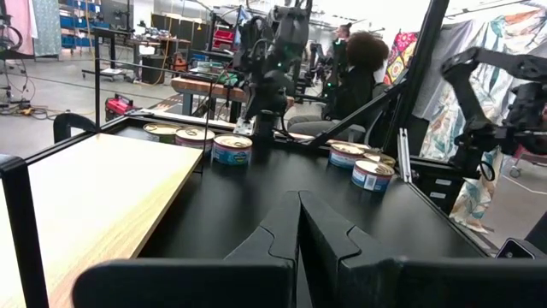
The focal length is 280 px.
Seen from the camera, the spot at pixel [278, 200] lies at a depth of 19.2 in.
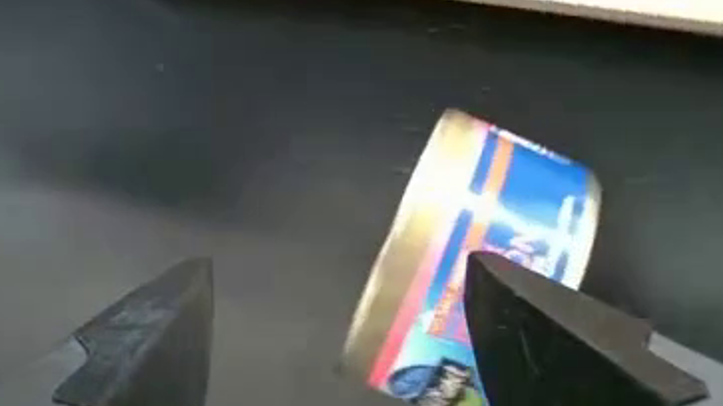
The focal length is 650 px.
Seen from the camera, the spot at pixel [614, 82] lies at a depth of 9.0 in.
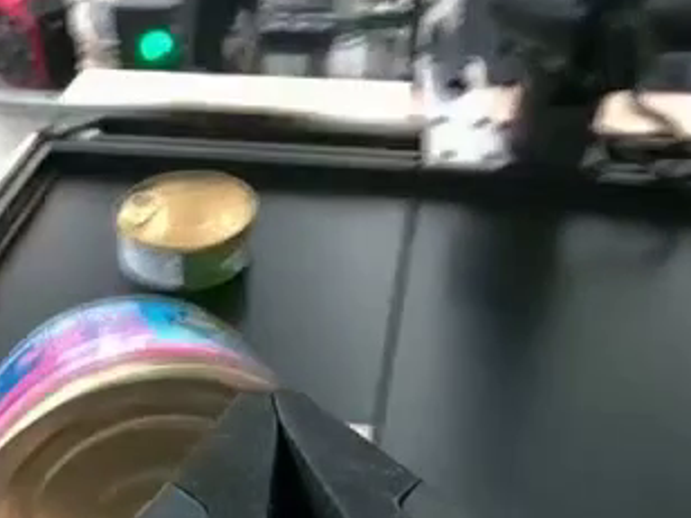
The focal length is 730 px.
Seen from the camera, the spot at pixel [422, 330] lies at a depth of 16.3 in.
